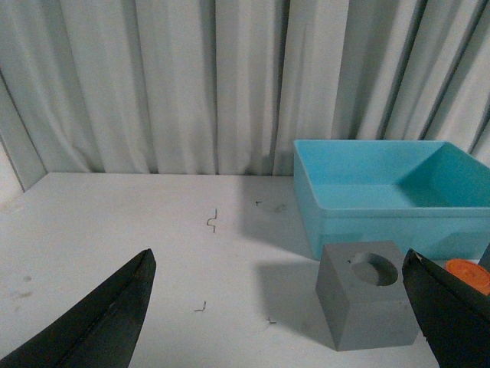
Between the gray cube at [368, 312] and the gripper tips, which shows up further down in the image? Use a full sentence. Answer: In the image, the gray cube at [368, 312] appears further down.
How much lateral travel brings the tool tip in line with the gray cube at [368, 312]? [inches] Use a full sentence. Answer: Measured sideways from the fingers, the position of the gray cube at [368, 312] is 4.6 inches right.
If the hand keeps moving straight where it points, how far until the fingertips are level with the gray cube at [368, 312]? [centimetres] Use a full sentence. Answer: Moving straight along its axis, the tool tip reaches the level of the gray cube at [368, 312] after 12.6 centimetres.
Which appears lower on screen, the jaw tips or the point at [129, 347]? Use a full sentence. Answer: In the 2D image, the point at [129, 347] appears lower than the jaw tips.
